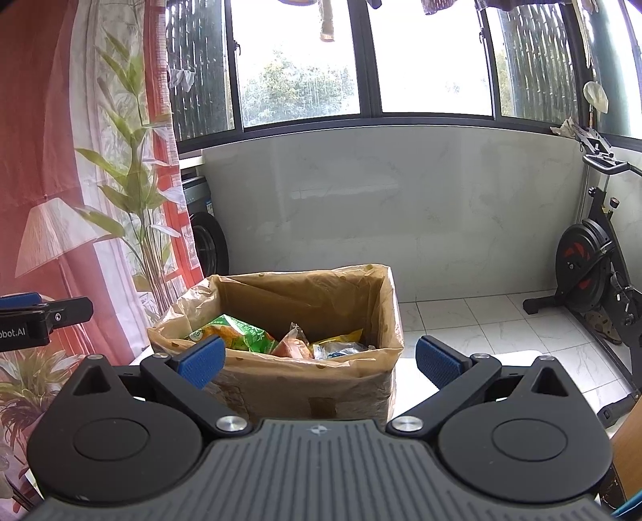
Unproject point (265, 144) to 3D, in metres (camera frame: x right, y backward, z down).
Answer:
(-0.275, -1.424, -0.617)

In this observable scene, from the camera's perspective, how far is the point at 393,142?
1.35 meters

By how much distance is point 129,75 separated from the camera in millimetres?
568

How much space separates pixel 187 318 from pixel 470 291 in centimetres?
164.0

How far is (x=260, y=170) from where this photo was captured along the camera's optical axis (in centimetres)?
147.8

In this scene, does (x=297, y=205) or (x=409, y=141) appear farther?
(x=297, y=205)

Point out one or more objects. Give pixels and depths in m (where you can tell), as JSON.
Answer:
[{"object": "exercise bike", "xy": [598, 276]}, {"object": "cardboard box", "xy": [361, 394], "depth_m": 0.278}, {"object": "orange-red packet", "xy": [295, 346], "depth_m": 0.369}, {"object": "green-and-orange snack packet", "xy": [237, 330], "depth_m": 0.388}]

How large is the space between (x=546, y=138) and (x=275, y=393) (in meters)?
1.80

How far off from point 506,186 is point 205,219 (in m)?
1.58

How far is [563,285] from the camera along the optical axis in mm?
1279

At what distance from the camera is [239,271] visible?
5.623 ft

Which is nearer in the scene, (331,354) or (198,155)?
(331,354)

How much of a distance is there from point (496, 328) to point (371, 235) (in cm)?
82.9

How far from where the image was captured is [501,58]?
1.18 metres

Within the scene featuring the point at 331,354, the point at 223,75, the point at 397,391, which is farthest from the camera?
the point at 223,75

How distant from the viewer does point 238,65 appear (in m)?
1.38

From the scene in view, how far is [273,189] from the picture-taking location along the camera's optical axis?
1.51 meters

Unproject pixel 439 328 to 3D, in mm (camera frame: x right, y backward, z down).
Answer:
(606, -1409, 321)
